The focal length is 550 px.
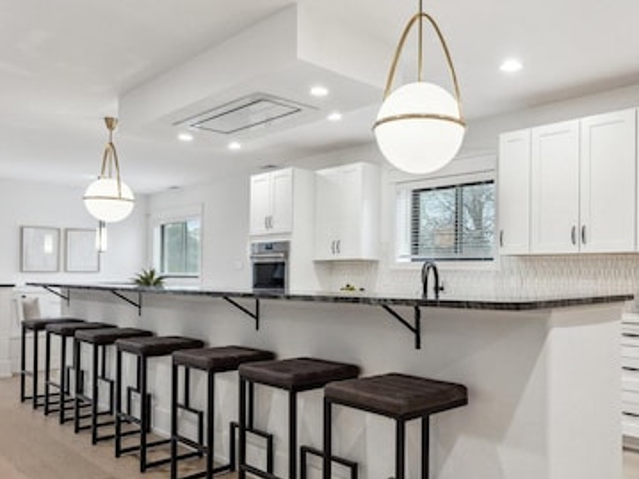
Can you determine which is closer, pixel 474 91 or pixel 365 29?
pixel 365 29

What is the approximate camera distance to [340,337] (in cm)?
260

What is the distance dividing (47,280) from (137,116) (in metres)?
5.63

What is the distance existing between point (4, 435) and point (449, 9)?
157 inches

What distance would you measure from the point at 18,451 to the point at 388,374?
107 inches

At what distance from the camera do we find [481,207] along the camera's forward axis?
4998 mm

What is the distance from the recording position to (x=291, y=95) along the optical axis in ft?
11.5

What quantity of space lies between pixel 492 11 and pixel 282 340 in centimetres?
210

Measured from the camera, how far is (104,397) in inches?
182

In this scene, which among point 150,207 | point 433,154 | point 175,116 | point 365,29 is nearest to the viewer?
point 433,154

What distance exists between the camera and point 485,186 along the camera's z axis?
5.00 meters

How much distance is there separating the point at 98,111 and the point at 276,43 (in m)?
2.62

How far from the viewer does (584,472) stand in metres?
2.03

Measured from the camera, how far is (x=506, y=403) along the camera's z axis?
6.38 feet

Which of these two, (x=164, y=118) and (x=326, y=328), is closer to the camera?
(x=326, y=328)

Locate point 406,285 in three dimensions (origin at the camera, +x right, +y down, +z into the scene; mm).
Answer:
(900, 473, 5510)

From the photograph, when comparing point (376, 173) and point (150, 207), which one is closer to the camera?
point (376, 173)

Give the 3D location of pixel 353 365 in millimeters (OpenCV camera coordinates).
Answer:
(161, 575, 2477)

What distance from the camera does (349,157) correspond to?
626 cm

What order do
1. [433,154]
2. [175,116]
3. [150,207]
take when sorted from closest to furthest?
[433,154] < [175,116] < [150,207]

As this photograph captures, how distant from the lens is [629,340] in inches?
134

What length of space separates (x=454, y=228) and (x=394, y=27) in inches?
96.9

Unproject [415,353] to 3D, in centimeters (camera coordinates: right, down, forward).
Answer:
(41, 48, 225)
